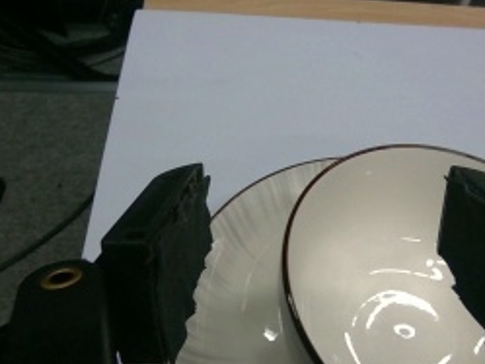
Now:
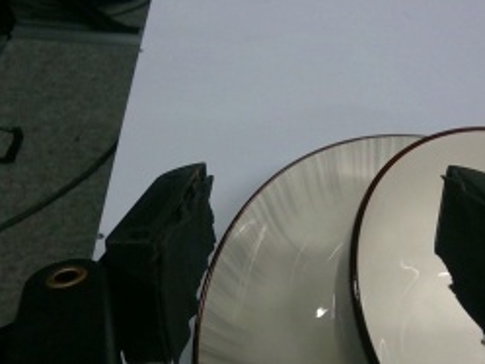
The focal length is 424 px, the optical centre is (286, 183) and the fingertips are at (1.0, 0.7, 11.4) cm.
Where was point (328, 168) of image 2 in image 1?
[281, 190]
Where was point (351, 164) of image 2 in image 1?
[301, 185]
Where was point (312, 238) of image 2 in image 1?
[270, 250]
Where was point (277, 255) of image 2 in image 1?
[238, 265]
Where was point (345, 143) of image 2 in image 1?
[296, 166]
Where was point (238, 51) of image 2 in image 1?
[205, 94]
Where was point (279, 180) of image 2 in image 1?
[237, 201]
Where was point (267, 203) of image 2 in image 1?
[228, 221]
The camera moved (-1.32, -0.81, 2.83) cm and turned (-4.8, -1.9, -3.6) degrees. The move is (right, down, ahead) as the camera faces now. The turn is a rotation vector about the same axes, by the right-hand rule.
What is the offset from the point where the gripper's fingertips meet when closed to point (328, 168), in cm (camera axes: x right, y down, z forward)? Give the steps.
Same point in image 1: (281, 190)
Lens distortion: small
Corrected for the turn = (281, 190) rotated by (4.8, 1.9, 3.6) degrees = (296, 155)
Disparity in x = 296 − 328 = -32 px
Pixels from centre = 296 − 286 = 10 px
Depth = (focal length × move right − pixels from centre × move ahead) ÷ disparity = (424 × (-1.32) − 10 × 2.83) ÷ (-32) = (-559.68 − 28.3) ÷ (-32) = -587.98 ÷ (-32) = 18.4 cm
Right of the camera = (x − centre x) × depth ÷ focal length = (328 − 286) × 18.4 ÷ 424 = 1.8 cm
Down from the camera = (y − centre y) × depth ÷ focal length = (168 − 183) × 18.4 ÷ 424 = -0.7 cm
Offset = (right, down, depth) − fingertips = (1.8, -0.7, 18.4) − (1.0, 0.7, 11.4) = (0.8, -1.4, 7.0) cm
Between the fingers? no
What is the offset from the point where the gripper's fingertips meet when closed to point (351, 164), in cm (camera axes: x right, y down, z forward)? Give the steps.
Same point in image 1: (301, 185)
Lens distortion: small
Corrected for the turn = (301, 185) rotated by (4.8, 1.9, 3.6) degrees = (316, 151)
Disparity in x = 316 − 351 = -35 px
Pixels from centre = 316 − 286 = 30 px
Depth = (focal length × move right − pixels from centre × move ahead) ÷ disparity = (424 × (-1.32) − 30 × 2.83) ÷ (-35) = (-559.68 − 84.9) ÷ (-35) = -644.58 ÷ (-35) = 18.4 cm
Right of the camera = (x − centre x) × depth ÷ focal length = (351 − 286) × 18.4 ÷ 424 = 2.8 cm
Down from the camera = (y − centre y) × depth ÷ focal length = (164 − 183) × 18.4 ÷ 424 = -0.8 cm
Offset = (right, down, depth) − fingertips = (2.8, -0.8, 18.4) − (1.0, 0.7, 11.4) = (1.8, -1.5, 7.0) cm
Between the fingers? no
